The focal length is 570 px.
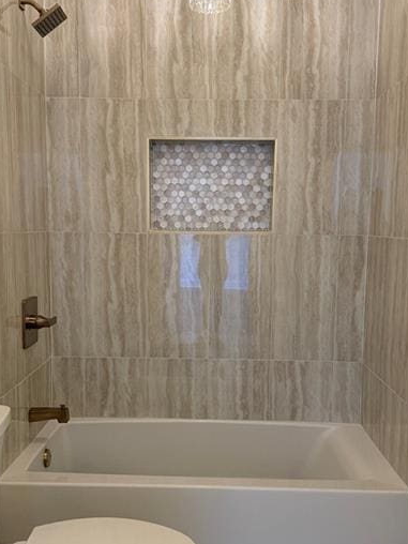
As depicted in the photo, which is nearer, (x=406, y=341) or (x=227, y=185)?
(x=406, y=341)

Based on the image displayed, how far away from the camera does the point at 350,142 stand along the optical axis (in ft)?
8.42

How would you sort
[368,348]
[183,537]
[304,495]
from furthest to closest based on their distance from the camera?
[368,348], [304,495], [183,537]

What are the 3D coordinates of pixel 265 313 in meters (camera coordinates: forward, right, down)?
(2.63, 0.28, 0.19)

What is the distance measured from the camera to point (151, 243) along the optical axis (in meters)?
2.61

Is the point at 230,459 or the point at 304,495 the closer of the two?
the point at 304,495

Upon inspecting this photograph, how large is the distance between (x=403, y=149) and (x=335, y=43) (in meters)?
0.65

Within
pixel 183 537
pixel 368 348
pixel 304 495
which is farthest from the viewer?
pixel 368 348

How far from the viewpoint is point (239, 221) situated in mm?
2651

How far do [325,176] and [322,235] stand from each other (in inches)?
10.3

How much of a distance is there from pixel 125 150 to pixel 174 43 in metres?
0.50

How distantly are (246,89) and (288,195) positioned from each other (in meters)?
0.50

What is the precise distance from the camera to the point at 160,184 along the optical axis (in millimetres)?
2655

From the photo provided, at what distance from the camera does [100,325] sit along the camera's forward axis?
2653mm

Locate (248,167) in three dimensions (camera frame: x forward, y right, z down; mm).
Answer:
(2641, 205, -475)

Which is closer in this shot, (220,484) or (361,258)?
(220,484)

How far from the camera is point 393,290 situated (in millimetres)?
2238

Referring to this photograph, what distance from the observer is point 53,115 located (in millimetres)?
2574

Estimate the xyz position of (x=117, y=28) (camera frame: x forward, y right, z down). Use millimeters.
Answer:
(2531, -376, -1054)

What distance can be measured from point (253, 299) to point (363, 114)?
0.95 meters

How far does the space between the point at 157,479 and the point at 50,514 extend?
399 mm

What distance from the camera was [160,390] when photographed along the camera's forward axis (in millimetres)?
2680

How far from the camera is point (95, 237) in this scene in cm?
261
